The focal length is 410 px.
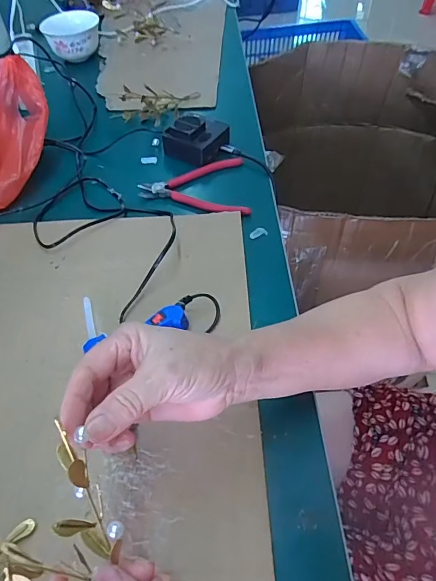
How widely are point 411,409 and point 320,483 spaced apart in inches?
7.16

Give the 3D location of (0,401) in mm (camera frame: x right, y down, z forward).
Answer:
(-216, 111, 390)

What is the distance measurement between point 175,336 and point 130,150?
47.2cm

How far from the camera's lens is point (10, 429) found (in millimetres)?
373

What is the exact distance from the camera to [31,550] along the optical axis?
295 millimetres

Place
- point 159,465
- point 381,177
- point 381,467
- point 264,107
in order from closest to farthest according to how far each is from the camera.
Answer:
point 159,465
point 381,467
point 264,107
point 381,177

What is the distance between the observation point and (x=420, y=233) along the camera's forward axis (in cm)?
57.1

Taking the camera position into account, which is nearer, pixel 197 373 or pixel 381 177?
pixel 197 373

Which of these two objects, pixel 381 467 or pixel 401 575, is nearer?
pixel 401 575

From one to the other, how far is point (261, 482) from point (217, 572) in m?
0.074

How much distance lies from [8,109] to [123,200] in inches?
7.61

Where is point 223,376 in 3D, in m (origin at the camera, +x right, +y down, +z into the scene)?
(0.003, 0.057, 0.268)

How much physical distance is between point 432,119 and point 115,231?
31.82 inches

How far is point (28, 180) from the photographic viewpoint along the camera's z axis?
0.577m

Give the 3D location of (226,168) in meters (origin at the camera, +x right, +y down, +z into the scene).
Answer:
(0.011, -0.177, 0.612)

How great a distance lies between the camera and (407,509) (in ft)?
1.369

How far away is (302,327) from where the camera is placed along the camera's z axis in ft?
1.087

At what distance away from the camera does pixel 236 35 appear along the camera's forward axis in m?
1.037

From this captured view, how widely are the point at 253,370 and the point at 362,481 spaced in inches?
10.04

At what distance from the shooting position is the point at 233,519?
32.0 cm

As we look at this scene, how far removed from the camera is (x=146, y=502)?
1.063 feet

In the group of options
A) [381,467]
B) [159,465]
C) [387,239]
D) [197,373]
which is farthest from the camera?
[387,239]
